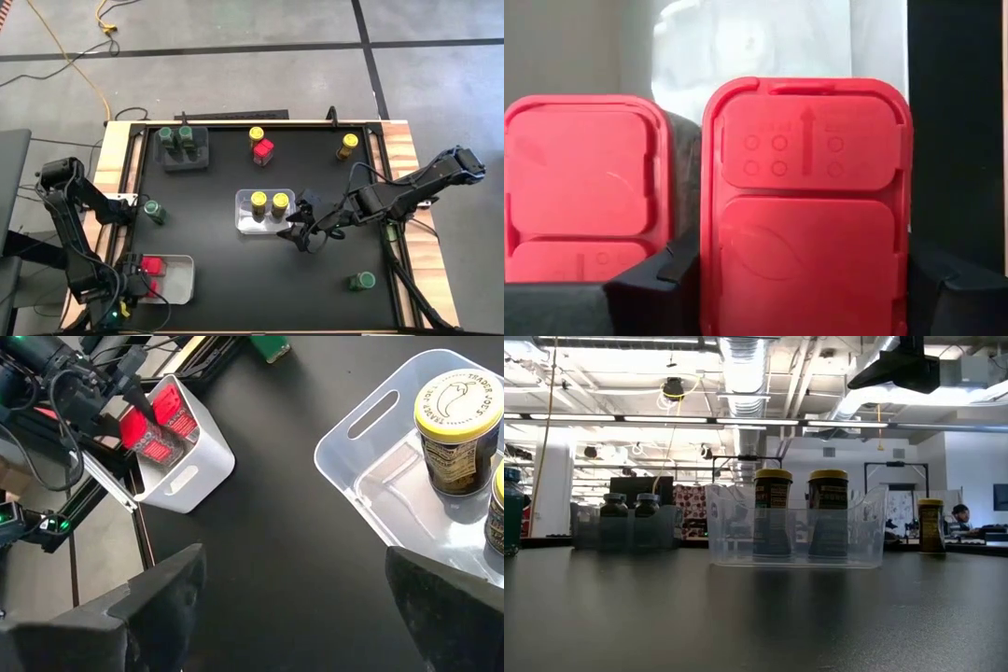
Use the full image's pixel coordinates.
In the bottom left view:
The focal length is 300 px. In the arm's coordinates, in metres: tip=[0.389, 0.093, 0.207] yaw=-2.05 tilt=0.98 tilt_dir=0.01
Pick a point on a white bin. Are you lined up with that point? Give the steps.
White bin: at (185, 476)
Where the gripper would land, going straight down: (417, 615)
Offset right in the picture ≈ -0.232 m
Offset up in the picture ≈ 0.182 m
Picture right, in the arm's axes = (cos(yaw), sin(yaw)) = (cos(-2.05), sin(-2.05)) = (-0.461, -0.887)
Picture up, in the arm's axes = (-sin(yaw), cos(yaw)) = (0.887, -0.461)
Move = offset right × picture right + offset up × picture up = -0.232 × (-0.461, -0.887) + 0.182 × (0.887, -0.461) = (0.268, 0.122) m
New position = tip + move = (0.389, 0.093) + (0.268, 0.122) = (0.657, 0.215) m
Length of the move = √(0.268² + 0.122²) = 0.294 m
Lined up (within 0.02 m)? 0.294 ≥ 0.02, so no
